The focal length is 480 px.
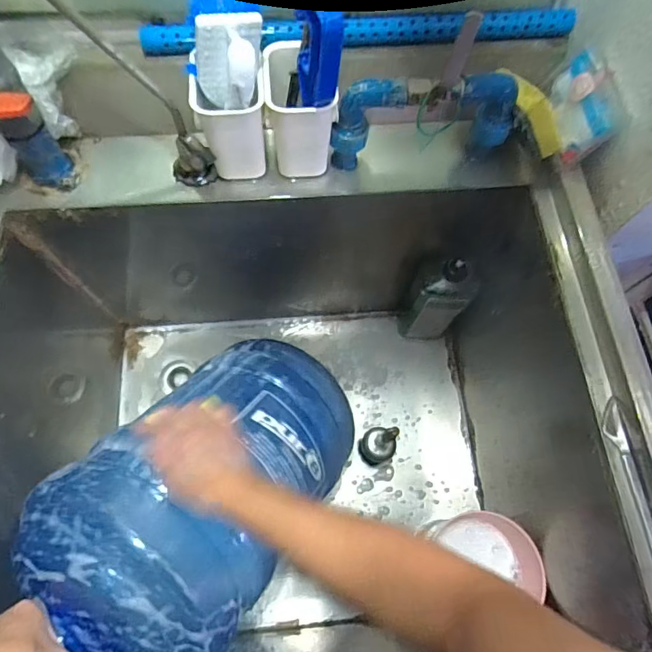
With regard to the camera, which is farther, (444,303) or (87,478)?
(444,303)

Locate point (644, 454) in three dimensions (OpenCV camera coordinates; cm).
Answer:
(29.8, 12.0, 44.7)

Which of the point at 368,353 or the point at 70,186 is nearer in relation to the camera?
the point at 70,186

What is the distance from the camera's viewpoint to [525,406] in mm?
895

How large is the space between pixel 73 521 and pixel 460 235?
60.2 cm

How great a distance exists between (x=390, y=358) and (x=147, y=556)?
1.813 feet

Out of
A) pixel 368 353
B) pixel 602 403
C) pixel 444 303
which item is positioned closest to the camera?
pixel 602 403

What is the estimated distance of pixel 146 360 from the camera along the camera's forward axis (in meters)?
0.865

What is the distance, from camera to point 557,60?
0.547 m

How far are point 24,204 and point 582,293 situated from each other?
630mm

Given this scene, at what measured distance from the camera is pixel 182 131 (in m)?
0.508

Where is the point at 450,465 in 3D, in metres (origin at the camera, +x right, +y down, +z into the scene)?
(0.213, 0.239, 0.815)

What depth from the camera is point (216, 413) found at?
519mm

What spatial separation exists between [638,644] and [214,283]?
0.804 metres

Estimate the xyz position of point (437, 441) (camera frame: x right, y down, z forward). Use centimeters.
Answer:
(19.5, 20.2, 83.1)

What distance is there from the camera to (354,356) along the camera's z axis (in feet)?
2.887

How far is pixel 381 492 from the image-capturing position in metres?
0.802

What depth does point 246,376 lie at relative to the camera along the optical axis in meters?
0.609

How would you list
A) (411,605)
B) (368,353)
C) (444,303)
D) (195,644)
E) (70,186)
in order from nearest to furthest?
(411,605) < (195,644) < (70,186) < (444,303) < (368,353)

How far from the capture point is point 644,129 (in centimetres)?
47.7

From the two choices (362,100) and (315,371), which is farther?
(315,371)

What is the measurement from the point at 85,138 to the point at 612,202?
61.3 cm

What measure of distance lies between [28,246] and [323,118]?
384mm
